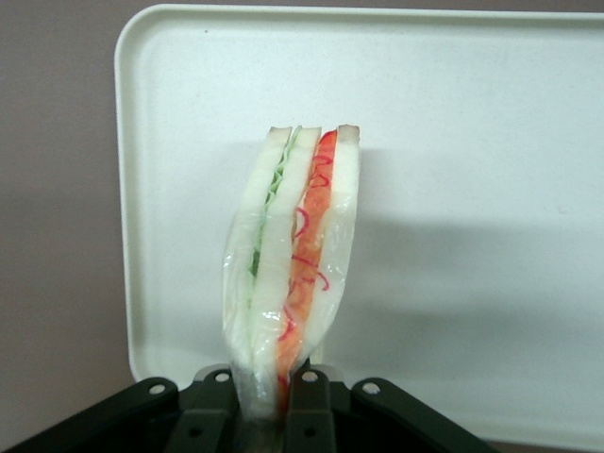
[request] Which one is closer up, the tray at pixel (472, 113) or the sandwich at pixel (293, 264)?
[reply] Pretty sure it's the sandwich.
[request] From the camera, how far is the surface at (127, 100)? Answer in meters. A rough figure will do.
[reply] About 0.23 meters from the camera.
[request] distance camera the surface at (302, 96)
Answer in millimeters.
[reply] Close to 226 millimeters.
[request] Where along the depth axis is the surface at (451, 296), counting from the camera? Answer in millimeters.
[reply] Approximately 241 millimeters.
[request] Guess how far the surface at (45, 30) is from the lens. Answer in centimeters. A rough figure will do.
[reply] 23 centimeters, roughly.
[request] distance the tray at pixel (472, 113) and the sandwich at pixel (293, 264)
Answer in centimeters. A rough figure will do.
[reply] Looks like 16 centimeters.
